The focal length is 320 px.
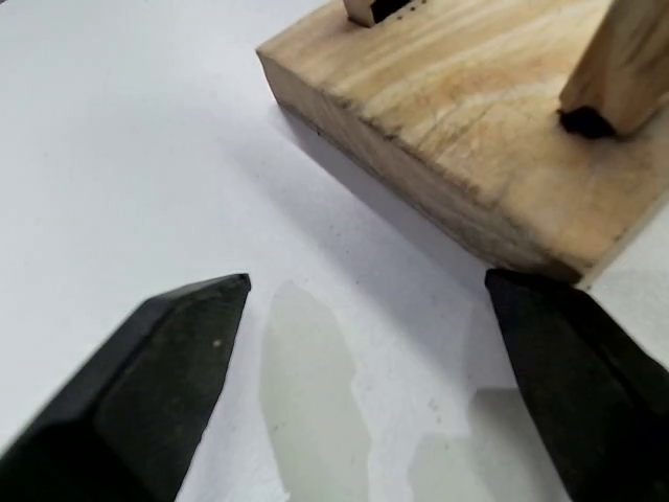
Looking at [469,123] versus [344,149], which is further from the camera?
[344,149]

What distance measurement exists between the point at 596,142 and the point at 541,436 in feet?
0.227

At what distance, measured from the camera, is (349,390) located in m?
0.094

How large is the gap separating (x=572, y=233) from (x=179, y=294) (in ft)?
0.285

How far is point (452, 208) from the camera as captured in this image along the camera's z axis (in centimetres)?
9.3

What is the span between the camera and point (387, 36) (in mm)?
117

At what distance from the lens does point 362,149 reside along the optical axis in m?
0.118

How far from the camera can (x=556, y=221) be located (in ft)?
0.231

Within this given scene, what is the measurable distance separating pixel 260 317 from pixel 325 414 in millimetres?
39

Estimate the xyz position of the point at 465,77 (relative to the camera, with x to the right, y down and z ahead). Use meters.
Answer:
(0.036, -0.058, 0.097)

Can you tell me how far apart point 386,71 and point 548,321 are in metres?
0.093

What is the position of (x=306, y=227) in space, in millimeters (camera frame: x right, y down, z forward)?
(-16, -16, 125)

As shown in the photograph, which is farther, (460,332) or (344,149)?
(344,149)

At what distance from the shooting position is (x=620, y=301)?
0.293 feet

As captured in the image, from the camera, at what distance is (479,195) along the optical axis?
0.078 meters

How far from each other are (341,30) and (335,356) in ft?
0.405

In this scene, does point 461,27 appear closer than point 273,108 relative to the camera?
Yes

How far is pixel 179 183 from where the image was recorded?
0.149 meters

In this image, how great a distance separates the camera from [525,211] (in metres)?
0.073

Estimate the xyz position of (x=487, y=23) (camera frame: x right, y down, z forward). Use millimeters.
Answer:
(48, -83, 107)
